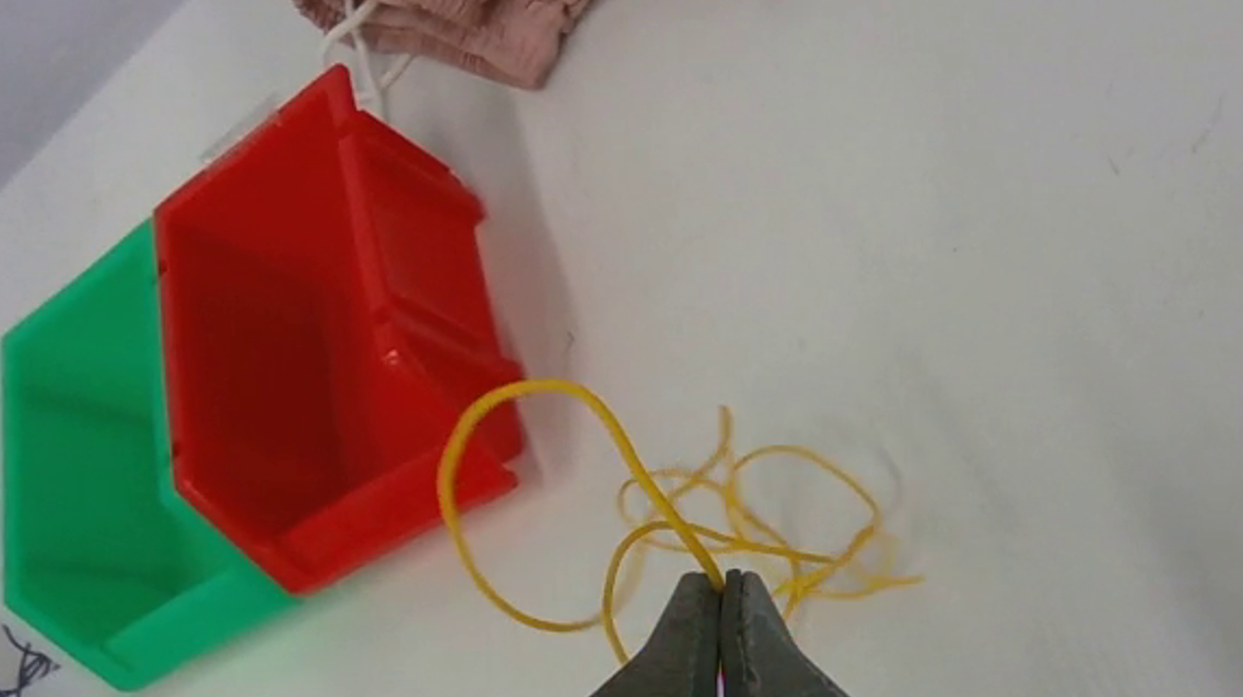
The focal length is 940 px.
### camera to the green bin located at x=135, y=587 distance pls
In meters, please. Digits only.
0.45

### Quick check: width of the red bin located at x=333, y=350 (meters)? Digits only.
0.16

